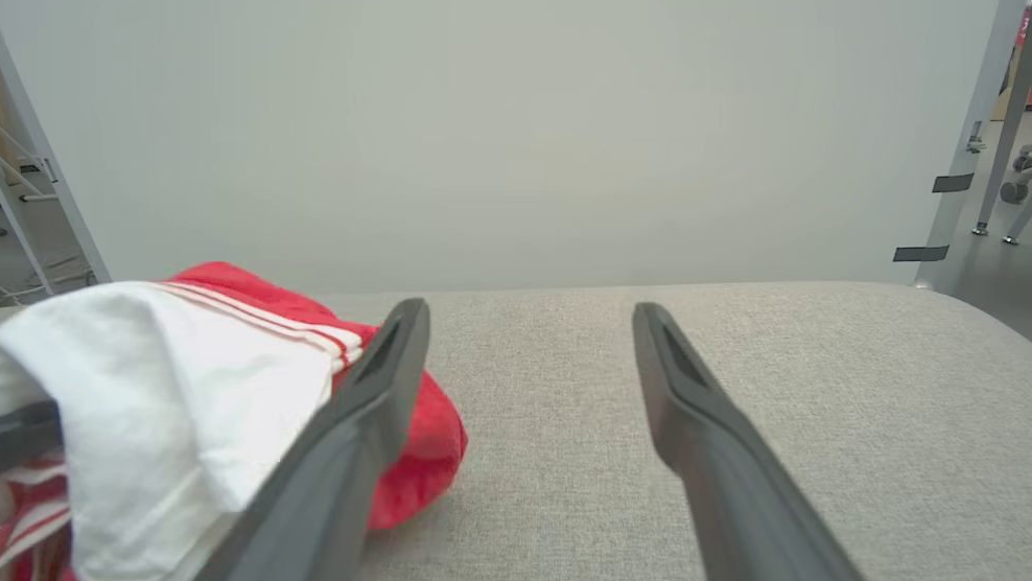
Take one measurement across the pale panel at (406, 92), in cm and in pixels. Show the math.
Real size ≈ 115.4 cm
Opposite edges: (27, 92), (972, 92)
Apparent size = 972 - 27 = 945 px
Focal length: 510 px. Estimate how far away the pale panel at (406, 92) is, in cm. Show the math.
Distance from the camera = focal length · real size / apparent size = 510 · 115.4 / 945 = 62.3 cm
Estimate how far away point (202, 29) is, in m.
0.593
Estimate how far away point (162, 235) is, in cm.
73.7
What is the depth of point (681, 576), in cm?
21.4
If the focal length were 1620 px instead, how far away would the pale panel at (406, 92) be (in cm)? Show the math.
Distance from the camera = focal length · real size / apparent size = 1620 · 115.4 / 945 = 197.8 cm
